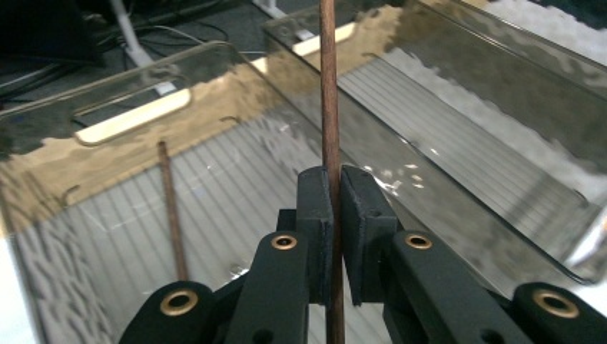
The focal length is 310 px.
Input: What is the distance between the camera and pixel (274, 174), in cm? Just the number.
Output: 25.1
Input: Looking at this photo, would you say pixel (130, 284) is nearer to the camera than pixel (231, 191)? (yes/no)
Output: Yes
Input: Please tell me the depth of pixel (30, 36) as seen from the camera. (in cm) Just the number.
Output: 114.7
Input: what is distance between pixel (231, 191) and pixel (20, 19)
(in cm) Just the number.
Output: 138.8
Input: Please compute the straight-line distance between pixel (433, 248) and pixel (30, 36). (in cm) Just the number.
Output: 158.8
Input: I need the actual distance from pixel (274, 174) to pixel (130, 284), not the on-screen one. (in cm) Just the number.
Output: 12.3
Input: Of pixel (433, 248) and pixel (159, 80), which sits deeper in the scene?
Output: pixel (159, 80)
